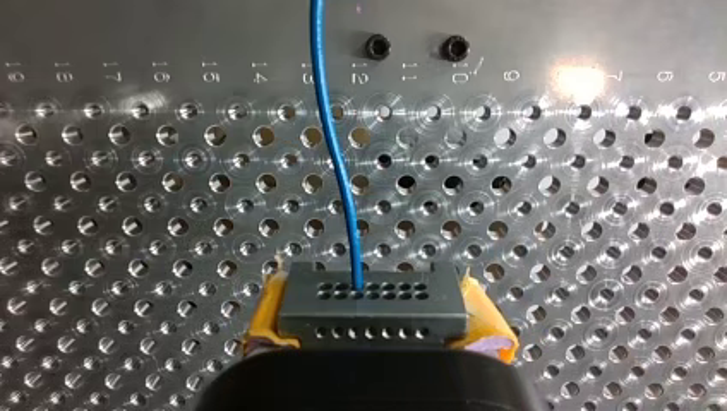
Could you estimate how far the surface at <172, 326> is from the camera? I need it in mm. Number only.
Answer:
244
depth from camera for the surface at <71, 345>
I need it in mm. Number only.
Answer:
248
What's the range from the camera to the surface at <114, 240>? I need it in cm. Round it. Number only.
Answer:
23
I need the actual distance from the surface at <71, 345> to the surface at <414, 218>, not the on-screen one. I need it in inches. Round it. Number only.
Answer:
7
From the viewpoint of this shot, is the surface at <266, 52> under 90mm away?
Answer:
no
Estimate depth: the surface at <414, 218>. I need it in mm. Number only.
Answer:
224
